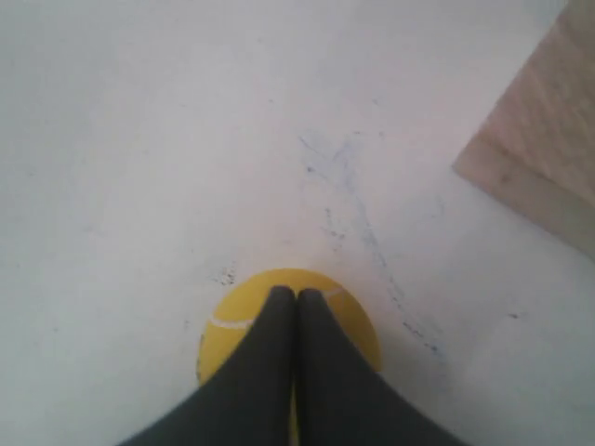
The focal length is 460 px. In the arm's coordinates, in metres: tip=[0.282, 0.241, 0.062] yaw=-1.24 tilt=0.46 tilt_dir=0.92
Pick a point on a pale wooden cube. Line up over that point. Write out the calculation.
Pale wooden cube: at (544, 163)
Where the gripper would land: (327, 294)
Offset right in the picture ≈ 0.060 m
Offset up in the picture ≈ 0.043 m
Picture right, in the arm's axes = (cos(yaw), sin(yaw)) = (cos(-1.24), sin(-1.24)) = (0.325, -0.946)
Picture up, in the arm's axes = (-sin(yaw), cos(yaw)) = (0.946, 0.325)
Move = offset right * picture right + offset up * picture up = 0.060 * (0.325, -0.946) + 0.043 * (0.946, 0.325) = (0.060, -0.043) m
New position = tip + move = (0.282, 0.241) + (0.060, -0.043) = (0.342, 0.198) m
Length of the move = sqrt(0.060^2 + (-0.043)^2) = 0.074 m
Already lined up (within 0.02 m)? 0.074 >= 0.02, so no
